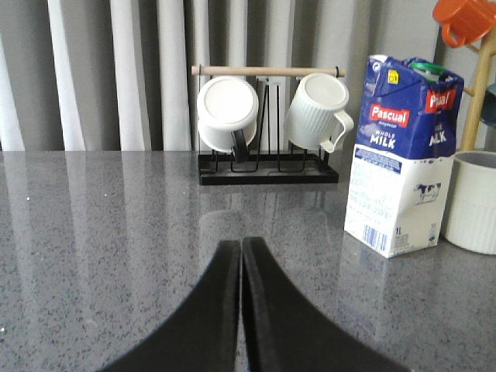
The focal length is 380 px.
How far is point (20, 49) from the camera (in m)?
0.69
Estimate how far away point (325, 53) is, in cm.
75.9
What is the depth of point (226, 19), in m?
0.71
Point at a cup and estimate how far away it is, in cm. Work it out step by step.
Position in the image: (315, 119)
Edge pixels: (307, 149), (337, 79)
Size in the image = sqrt((337 - 307)^2 + (149 - 79)^2) = 76 px
Real size ≈ 11.5 cm
Distance = focal length * real size / size in the image = 380 * 11.5 / 76 = 57.5 cm
